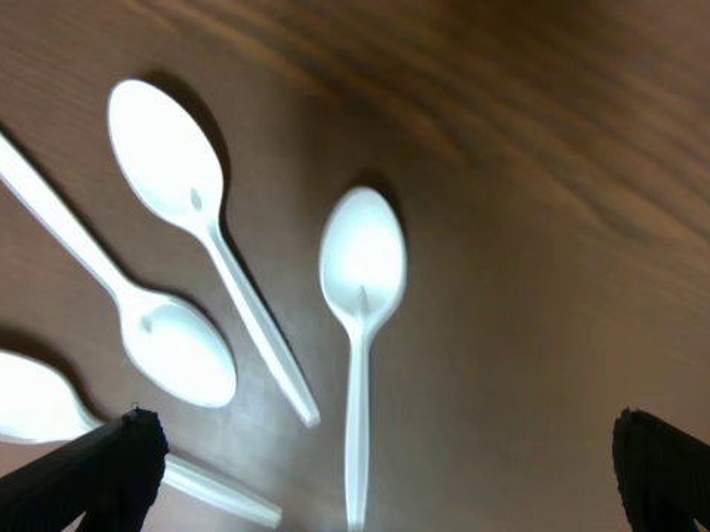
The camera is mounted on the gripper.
Question: For this image, determine the depth of the white plastic spoon seen at (175,346). Reply in plain English.
Answer: From where the picture was taken, the white plastic spoon seen at (175,346) is about 21.9 centimeters away.

Question: Are the gripper and the white plastic spoon seen at (175,346) aligned to within 5 centimeters? (Y/N)
Answer: N

